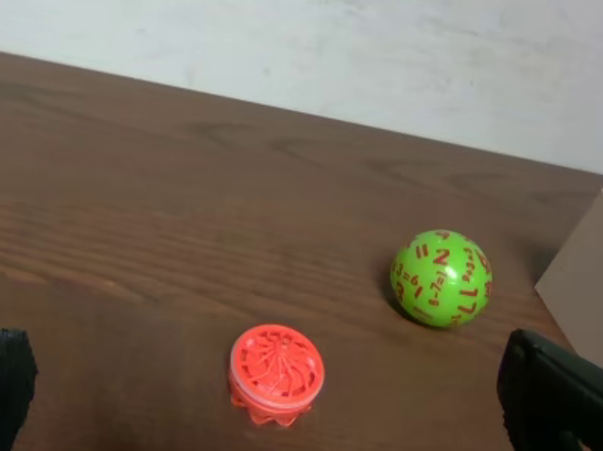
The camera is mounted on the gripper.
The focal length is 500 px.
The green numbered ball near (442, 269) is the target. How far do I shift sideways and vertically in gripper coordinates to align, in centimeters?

right 11.8 centimeters, down 11.7 centimeters

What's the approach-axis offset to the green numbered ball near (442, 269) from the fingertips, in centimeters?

18.9 centimeters

